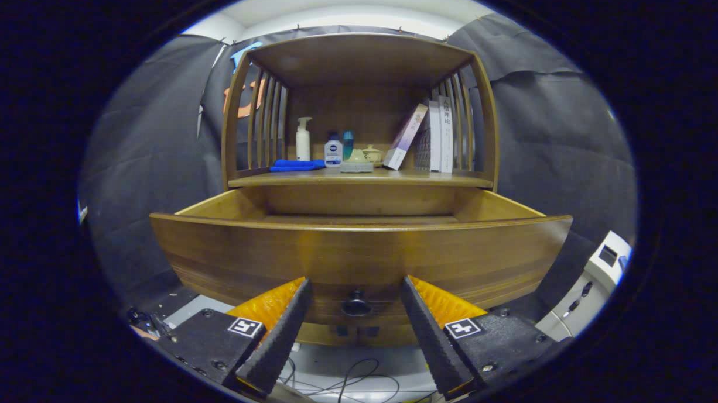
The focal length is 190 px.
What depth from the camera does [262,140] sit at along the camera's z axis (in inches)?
17.41

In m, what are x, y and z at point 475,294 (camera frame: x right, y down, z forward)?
(0.128, 0.116, 0.151)

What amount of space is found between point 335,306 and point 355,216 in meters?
0.300

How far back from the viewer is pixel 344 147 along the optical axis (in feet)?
1.981

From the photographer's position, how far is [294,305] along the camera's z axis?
0.328 feet

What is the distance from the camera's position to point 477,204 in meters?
0.329

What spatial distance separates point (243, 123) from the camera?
2.770 ft

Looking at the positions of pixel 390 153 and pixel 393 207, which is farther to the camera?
pixel 390 153

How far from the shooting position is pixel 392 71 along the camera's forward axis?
0.433m

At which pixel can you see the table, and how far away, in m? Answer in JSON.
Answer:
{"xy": [361, 179], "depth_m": 0.313}

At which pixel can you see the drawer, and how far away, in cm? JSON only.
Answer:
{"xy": [361, 251], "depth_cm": 13.7}

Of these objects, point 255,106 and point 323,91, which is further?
point 323,91

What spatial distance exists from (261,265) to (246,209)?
0.260 meters

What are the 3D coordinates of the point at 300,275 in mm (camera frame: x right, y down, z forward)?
(-50, 72, 144)

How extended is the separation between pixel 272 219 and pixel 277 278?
12.47 inches

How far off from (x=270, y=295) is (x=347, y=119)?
25.35 inches

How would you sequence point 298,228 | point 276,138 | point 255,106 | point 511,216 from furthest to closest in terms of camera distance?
point 276,138 → point 255,106 → point 511,216 → point 298,228

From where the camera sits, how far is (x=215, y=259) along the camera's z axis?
14.3 cm

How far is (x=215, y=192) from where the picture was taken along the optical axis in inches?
35.56
